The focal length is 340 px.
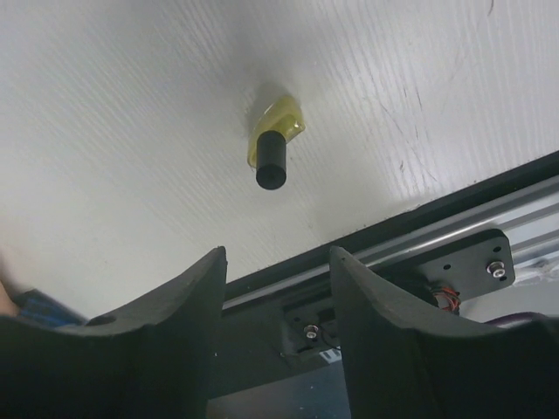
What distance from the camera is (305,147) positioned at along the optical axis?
22.2cm

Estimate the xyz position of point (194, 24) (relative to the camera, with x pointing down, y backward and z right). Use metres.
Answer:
(-0.099, -0.177, -0.045)

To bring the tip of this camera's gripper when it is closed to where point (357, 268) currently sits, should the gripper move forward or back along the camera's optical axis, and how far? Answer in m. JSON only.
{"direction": "back", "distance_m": 0.038}

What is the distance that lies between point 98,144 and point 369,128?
174 mm

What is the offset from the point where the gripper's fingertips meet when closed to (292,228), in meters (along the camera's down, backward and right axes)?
(-0.006, -0.114, 0.010)

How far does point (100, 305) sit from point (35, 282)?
57 mm

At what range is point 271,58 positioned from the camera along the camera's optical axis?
0.617 feet

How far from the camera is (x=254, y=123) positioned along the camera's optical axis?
211 mm

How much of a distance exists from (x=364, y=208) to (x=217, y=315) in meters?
0.160

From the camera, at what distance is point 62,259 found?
278mm

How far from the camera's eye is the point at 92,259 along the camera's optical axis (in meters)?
0.279

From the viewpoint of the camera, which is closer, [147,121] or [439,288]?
[147,121]

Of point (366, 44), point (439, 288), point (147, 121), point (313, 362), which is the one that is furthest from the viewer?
point (313, 362)

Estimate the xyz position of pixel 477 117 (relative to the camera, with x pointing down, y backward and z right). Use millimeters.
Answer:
(-60, -211, 123)

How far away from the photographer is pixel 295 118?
0.599 feet

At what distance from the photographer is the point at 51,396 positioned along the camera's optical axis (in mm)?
40

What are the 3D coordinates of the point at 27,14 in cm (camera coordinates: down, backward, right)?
(-10.2, -17.3, -12.9)

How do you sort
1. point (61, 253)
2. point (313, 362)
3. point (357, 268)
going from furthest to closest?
point (313, 362) → point (61, 253) → point (357, 268)

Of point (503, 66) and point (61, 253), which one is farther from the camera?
point (61, 253)

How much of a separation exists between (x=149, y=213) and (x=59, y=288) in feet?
0.423

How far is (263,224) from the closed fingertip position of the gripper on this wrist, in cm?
11.2

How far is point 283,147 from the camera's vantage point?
0.174 m

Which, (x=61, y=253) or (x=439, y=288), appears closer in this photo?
(x=61, y=253)

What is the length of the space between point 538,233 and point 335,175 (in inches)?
7.05

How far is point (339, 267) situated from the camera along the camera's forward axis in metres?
0.121

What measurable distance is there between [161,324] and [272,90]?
0.531ft

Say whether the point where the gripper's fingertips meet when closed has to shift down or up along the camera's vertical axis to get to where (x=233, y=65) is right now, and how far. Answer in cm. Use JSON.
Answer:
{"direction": "up", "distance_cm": 10.0}
